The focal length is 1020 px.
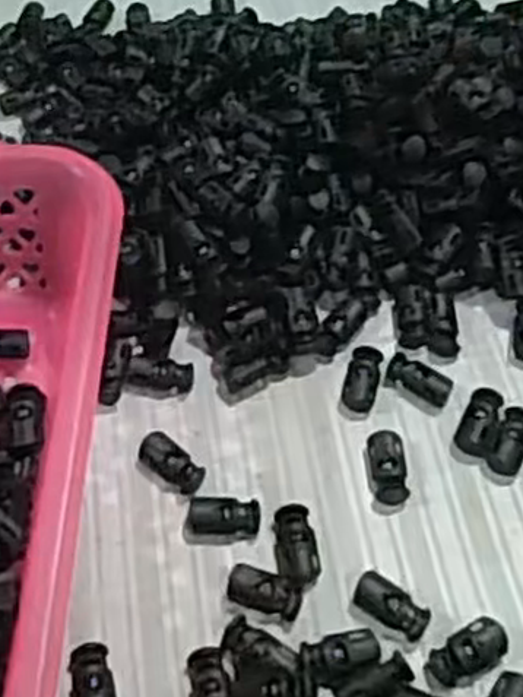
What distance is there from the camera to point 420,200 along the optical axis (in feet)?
1.50

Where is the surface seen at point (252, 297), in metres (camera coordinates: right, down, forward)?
(-0.004, -0.023, 0.439)

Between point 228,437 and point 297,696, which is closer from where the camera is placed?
point 297,696

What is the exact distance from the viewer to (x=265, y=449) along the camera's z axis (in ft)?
1.36

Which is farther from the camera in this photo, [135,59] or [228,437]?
[135,59]

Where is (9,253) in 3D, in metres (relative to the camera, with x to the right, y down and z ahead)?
(-0.108, -0.040, 0.427)

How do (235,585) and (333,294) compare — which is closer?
(235,585)

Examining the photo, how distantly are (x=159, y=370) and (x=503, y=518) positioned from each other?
0.14 m

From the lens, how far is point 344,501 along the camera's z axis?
406 mm

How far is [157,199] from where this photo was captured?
45.1 centimetres

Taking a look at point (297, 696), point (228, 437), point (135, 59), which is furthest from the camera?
point (135, 59)

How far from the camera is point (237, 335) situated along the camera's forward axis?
0.43 m

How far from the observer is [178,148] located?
0.47m

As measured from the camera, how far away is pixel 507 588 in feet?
1.28

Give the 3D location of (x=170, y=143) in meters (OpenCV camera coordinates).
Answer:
(-0.043, -0.096, 0.470)

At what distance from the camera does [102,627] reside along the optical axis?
374mm

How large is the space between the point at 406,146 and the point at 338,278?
0.224ft

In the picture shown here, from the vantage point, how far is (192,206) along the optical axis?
44.9 centimetres

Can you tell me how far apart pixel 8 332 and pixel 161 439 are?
0.264ft

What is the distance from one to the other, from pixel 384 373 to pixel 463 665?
115 mm

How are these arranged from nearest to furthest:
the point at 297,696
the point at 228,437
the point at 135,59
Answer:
1. the point at 297,696
2. the point at 228,437
3. the point at 135,59

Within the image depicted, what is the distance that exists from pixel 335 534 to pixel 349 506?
0.041 ft

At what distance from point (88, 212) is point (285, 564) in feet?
0.49
